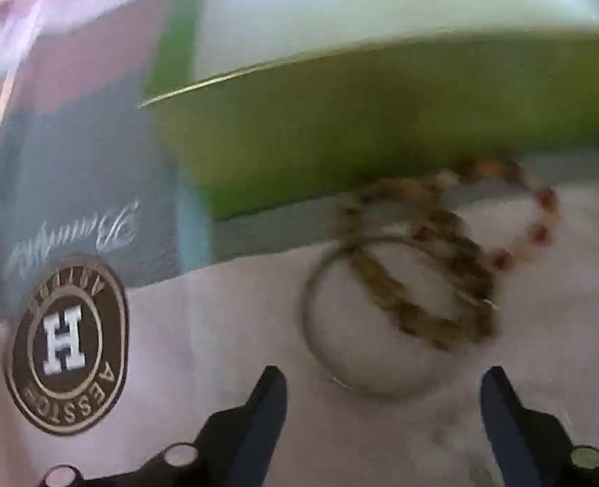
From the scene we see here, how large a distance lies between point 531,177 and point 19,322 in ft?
0.812

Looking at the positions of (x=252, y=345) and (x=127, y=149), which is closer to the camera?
(x=252, y=345)

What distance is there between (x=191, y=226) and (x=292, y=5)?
6.31 inches

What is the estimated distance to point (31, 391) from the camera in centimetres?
16.0

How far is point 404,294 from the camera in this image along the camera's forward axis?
0.482 feet

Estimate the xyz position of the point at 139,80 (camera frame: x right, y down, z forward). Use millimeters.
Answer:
(-103, -100, 241)

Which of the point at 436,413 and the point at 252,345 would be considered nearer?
the point at 436,413

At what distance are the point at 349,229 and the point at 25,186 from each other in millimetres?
199

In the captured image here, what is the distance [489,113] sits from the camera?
0.141 meters

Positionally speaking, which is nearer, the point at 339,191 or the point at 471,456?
the point at 471,456

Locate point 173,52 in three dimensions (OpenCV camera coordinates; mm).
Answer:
(-51, -72, 149)

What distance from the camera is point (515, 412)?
83 mm

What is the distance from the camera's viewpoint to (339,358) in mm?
142

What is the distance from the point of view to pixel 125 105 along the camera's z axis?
232mm

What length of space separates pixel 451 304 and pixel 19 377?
0.195 m

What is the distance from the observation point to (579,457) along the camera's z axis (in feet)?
0.205

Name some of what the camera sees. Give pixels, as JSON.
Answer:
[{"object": "silver bangle", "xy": [366, 330]}]

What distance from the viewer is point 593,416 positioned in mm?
112
